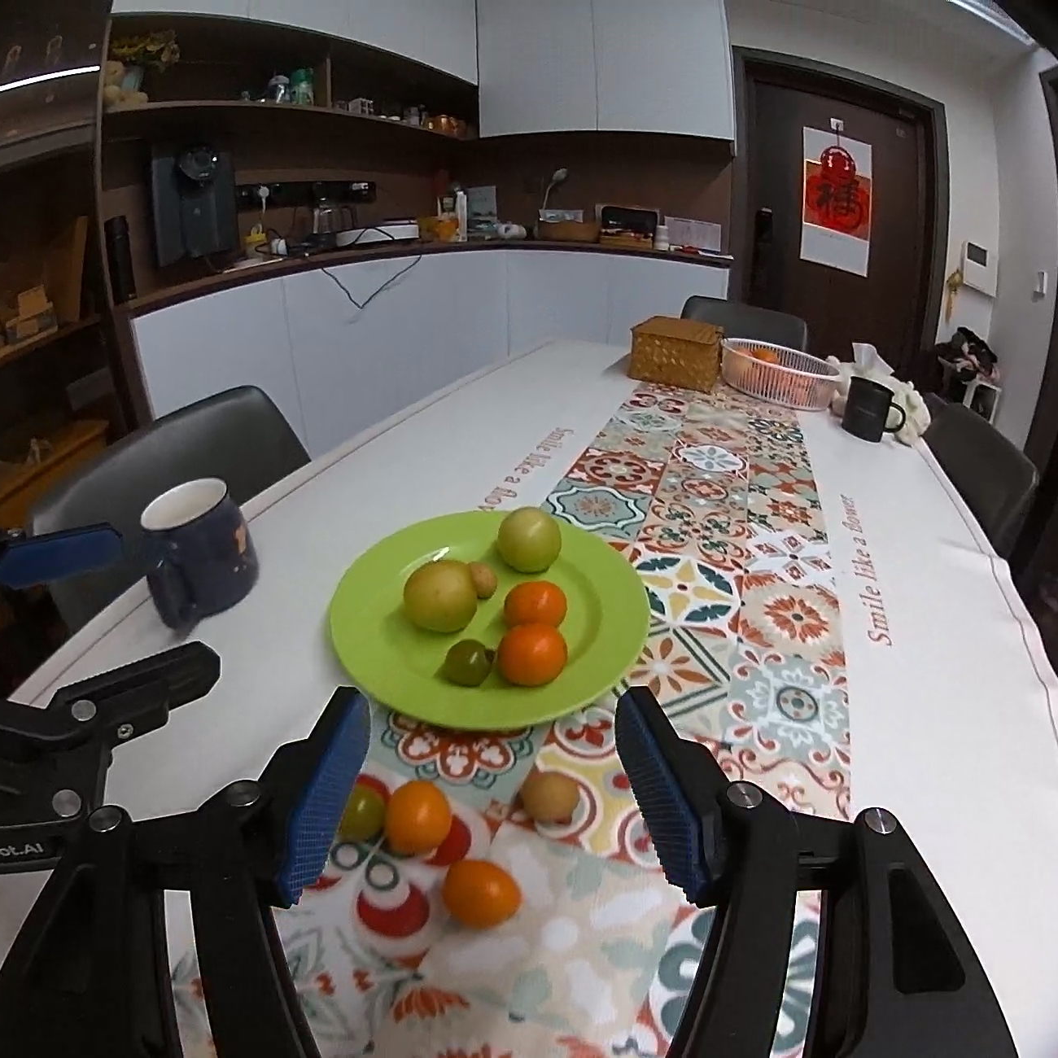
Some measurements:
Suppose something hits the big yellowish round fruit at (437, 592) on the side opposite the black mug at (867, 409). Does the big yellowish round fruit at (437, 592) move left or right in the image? Right.
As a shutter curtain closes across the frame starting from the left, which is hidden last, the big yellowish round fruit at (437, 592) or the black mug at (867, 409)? The black mug.
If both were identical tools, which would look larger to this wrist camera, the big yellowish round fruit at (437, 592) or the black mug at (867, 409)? The big yellowish round fruit.
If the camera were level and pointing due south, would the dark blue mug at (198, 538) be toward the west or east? East.
